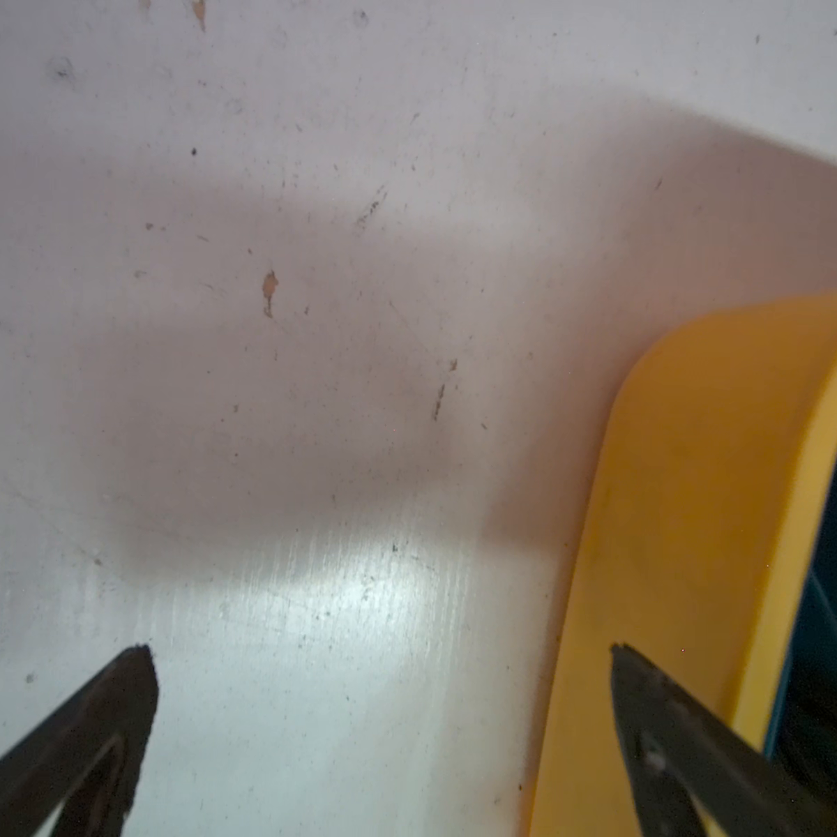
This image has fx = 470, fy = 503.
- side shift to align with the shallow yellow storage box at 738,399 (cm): right 8
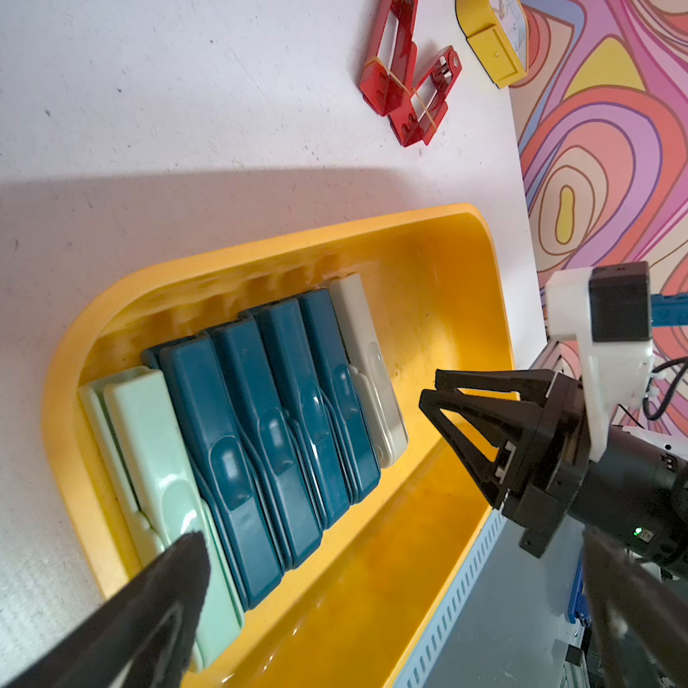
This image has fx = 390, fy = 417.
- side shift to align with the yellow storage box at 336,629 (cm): left 3
